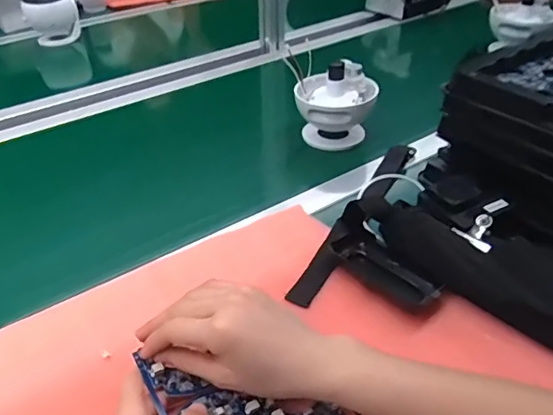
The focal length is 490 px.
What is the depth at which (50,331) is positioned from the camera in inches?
17.67

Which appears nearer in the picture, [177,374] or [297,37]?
[177,374]

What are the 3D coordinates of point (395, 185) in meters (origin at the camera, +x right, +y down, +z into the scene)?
(0.143, -0.026, 0.603)

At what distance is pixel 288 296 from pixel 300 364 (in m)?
0.14

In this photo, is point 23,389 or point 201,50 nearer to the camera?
point 23,389

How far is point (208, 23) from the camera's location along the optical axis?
1571mm

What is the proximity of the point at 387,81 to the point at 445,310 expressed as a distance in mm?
1075

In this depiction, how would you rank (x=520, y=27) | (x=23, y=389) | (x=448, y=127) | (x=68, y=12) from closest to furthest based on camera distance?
(x=23, y=389) → (x=448, y=127) → (x=520, y=27) → (x=68, y=12)

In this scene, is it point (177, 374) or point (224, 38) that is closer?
point (177, 374)

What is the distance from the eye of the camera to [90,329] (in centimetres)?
44.8

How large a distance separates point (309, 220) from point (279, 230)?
0.04 m

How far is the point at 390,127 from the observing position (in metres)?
1.51

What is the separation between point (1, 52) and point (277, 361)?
1.31 metres

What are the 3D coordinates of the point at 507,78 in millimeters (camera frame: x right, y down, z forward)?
(268, -151, 589)

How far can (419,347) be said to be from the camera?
1.463 feet

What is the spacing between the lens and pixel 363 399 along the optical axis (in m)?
0.34

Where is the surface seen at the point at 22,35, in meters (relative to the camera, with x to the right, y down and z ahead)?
(-0.639, -0.432, 1.187)

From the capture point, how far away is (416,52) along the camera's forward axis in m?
1.26

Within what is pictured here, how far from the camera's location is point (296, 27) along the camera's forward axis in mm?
1590

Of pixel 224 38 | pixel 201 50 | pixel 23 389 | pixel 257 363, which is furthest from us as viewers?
pixel 201 50

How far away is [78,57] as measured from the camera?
120.5 cm

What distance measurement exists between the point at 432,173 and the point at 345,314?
0.865 feet

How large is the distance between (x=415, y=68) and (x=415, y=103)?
0.347 feet
